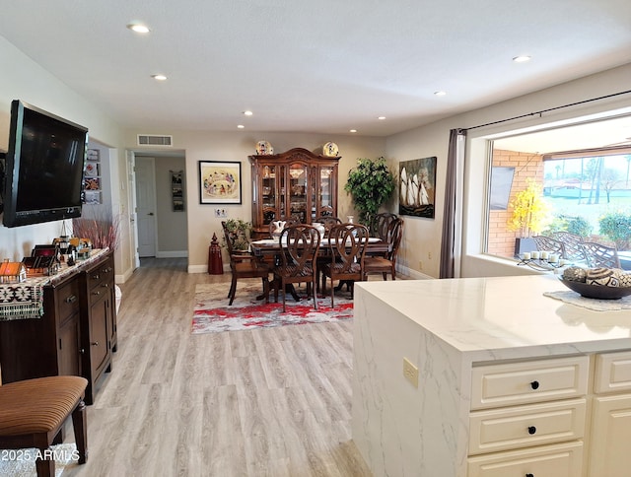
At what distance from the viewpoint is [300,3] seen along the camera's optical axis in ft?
7.27

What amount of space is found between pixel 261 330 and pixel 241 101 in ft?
8.34

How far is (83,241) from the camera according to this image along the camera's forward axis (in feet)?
9.62

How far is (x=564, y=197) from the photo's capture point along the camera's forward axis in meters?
4.30

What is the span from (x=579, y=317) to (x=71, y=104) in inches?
178

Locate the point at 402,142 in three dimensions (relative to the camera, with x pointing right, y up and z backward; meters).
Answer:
(1.49, 1.64, -6.92)

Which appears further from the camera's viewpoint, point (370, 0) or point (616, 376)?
point (370, 0)

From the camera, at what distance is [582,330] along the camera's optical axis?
4.84 feet

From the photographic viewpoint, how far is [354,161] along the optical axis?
7406 millimetres

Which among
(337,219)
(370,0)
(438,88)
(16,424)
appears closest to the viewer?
(16,424)

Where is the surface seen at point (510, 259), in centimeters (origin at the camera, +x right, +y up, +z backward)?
(231, -25, -481)

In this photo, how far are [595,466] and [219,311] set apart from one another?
3852 millimetres

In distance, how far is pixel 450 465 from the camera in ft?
4.31

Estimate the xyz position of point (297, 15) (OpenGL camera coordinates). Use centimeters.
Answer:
(-11, 130, -236)

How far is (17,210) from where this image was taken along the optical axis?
2.23 meters

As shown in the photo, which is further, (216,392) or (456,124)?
(456,124)

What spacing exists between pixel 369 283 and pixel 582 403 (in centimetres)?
105

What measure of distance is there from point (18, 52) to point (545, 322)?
370 cm

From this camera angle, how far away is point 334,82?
3.77 m

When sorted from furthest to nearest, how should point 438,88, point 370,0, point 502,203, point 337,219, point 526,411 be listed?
point 337,219
point 502,203
point 438,88
point 370,0
point 526,411

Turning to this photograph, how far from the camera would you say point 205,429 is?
7.75 ft

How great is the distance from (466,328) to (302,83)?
9.92 feet

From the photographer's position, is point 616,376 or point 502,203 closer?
point 616,376
